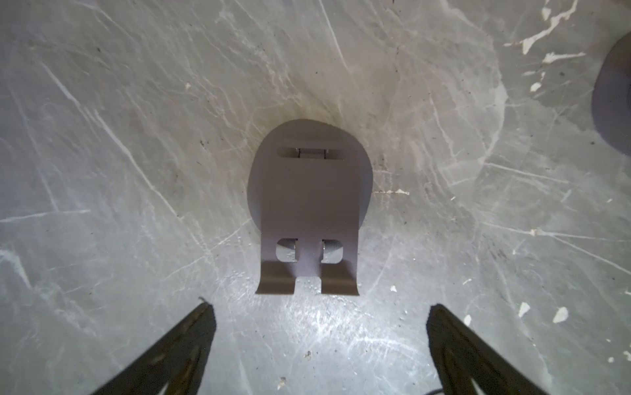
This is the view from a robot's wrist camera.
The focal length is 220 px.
Between pixel 102,279 and pixel 198,321, the more distant from the lens is pixel 102,279.
Between pixel 192,332 and pixel 478,16, the more distant from the lens is pixel 478,16.
Along the camera's viewing axis, pixel 158,174 is 14.5 cm out.
The estimated distance from pixel 573,236 to pixel 449,51 is 15.3 cm.
As the crow flies, pixel 198,321 to pixel 158,174 is 9.9 cm.
